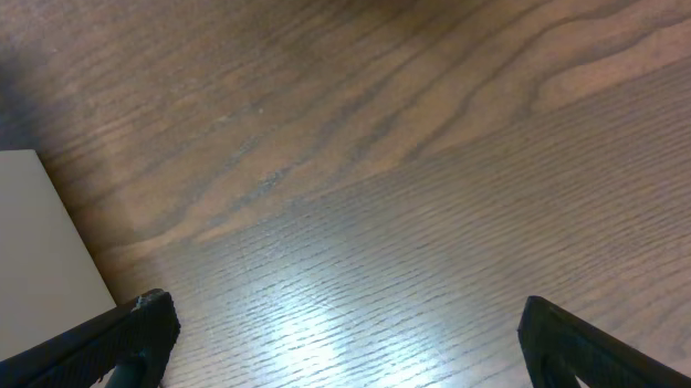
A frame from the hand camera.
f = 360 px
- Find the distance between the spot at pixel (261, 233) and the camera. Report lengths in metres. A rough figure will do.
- 0.23 metres.
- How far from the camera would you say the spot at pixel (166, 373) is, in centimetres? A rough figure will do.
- Its depth is about 25 centimetres.
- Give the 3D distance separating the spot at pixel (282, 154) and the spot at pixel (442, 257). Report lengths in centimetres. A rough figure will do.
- Somewhere around 12 centimetres.
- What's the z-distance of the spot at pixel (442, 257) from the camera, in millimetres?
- Looks like 224 millimetres.
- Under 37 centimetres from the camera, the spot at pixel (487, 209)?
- Yes
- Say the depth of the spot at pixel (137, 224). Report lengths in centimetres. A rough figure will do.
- Looks like 23 centimetres.
